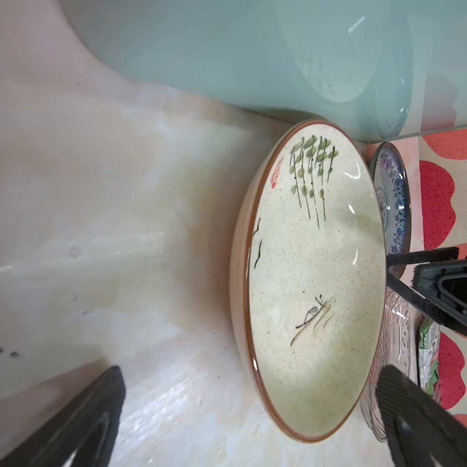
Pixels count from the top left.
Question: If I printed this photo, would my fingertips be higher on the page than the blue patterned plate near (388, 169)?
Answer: No.

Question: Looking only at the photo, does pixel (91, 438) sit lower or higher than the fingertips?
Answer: In the photo, pixel (91, 438) appears lower than the fingertips.

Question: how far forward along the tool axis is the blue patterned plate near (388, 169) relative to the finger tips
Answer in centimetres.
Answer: Around 27.1 cm forward.

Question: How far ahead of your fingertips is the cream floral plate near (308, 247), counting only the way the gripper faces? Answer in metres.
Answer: 0.107 m or so.

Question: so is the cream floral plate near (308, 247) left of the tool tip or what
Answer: no

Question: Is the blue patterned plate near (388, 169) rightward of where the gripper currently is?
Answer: yes

